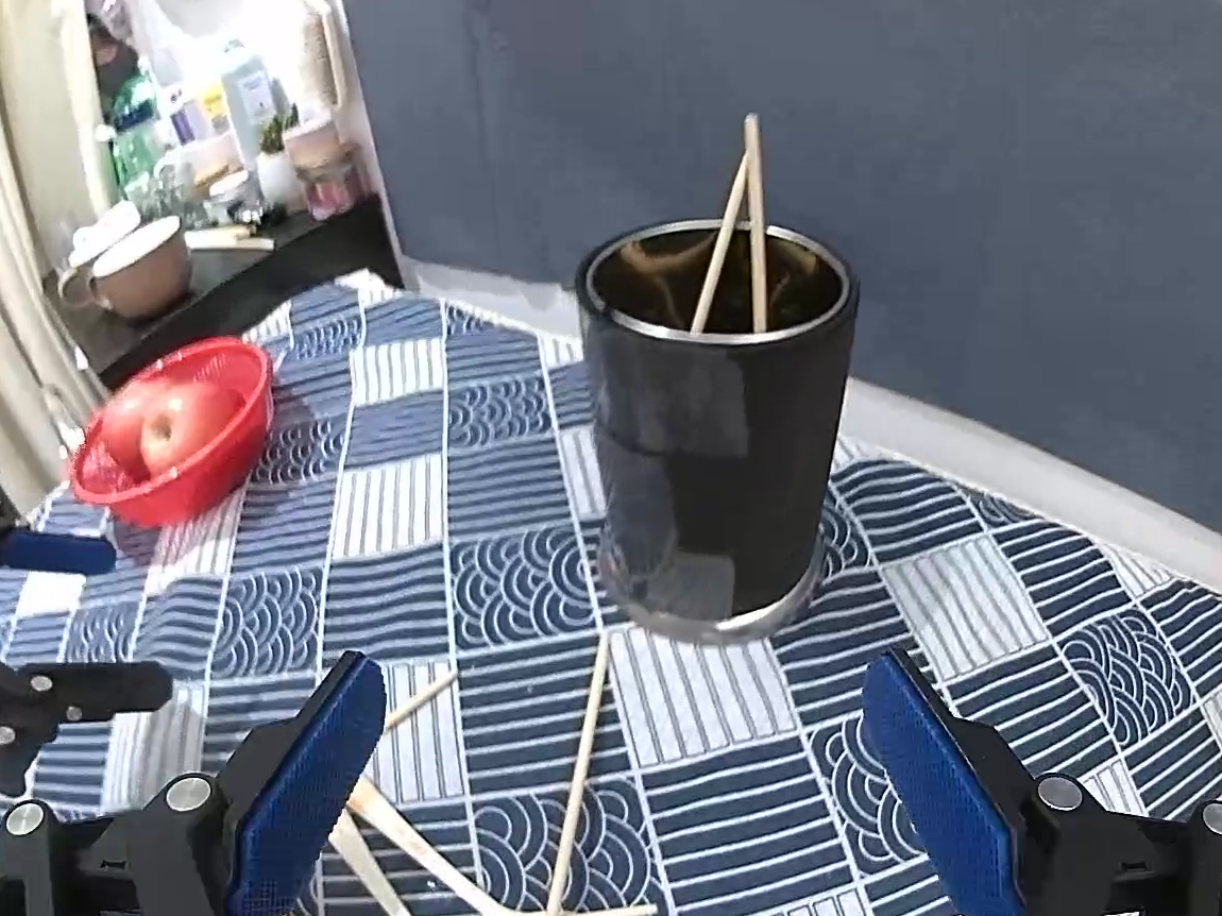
> gripper aperture needed for the black cylindrical holder, in mm? Leave out the unit.
93
> Check the length of the black cylindrical holder. Give it in mm. Leave out the unit.
161
> How far is the black cylindrical holder from me, looking through this camera, in mm? Leave out the unit.
226
> camera to the shelf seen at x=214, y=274 distance pls
Give it in mm. Leave out the unit.
543
